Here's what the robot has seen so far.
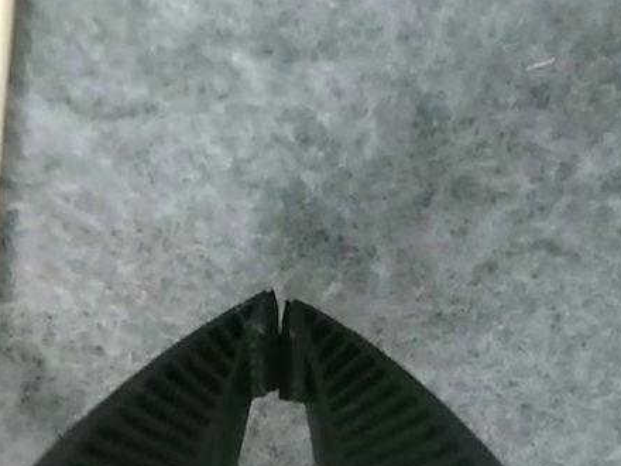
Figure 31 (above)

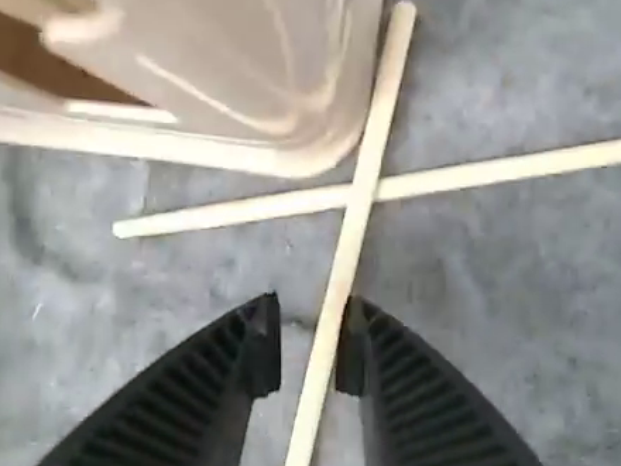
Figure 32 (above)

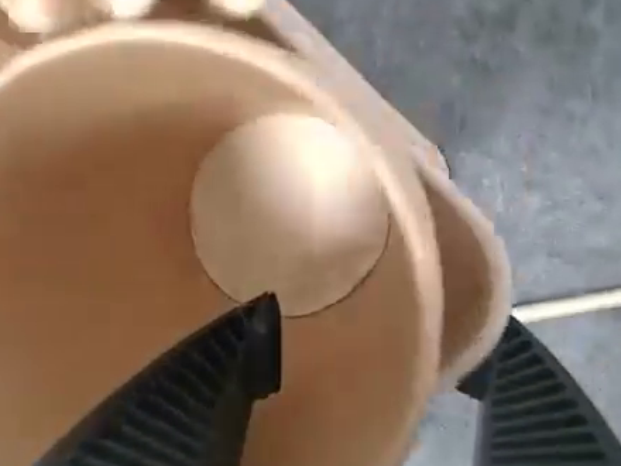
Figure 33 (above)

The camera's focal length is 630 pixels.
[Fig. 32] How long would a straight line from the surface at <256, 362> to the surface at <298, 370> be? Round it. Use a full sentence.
The estimated distance from the surface at <298, 370> to the surface at <256, 362> is 5 centimetres.

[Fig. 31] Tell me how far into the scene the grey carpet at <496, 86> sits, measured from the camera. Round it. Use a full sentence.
Seen from the camera, the grey carpet at <496, 86> lies at a depth of 11 centimetres.

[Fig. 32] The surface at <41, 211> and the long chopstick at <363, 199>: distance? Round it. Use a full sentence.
Between the surface at <41, 211> and the long chopstick at <363, 199>, the distance is 9 centimetres.

